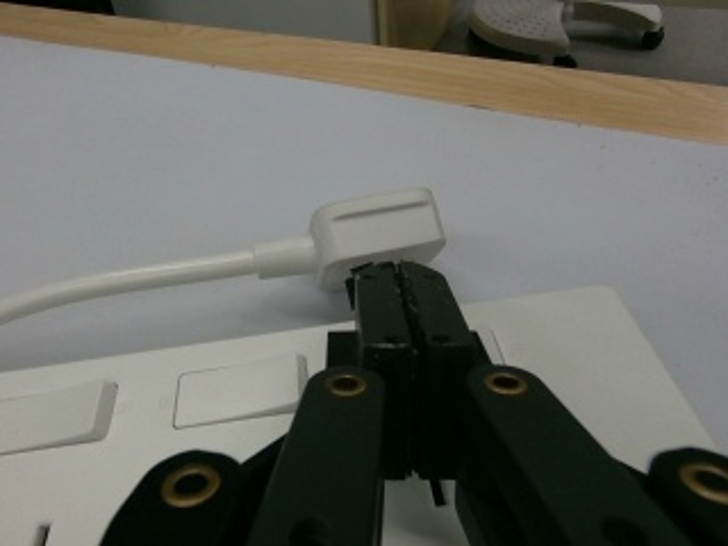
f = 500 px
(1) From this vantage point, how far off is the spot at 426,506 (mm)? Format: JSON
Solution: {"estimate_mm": 75}
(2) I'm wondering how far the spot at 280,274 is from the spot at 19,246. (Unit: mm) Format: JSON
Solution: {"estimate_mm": 119}
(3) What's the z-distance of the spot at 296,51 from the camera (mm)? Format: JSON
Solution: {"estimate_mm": 347}
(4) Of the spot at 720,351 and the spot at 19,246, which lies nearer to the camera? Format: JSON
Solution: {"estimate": "spot at 720,351"}
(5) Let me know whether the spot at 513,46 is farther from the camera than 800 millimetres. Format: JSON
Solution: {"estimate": true}
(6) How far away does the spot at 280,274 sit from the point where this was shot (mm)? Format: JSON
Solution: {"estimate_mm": 139}
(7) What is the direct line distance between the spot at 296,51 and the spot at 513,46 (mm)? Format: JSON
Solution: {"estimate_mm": 1448}
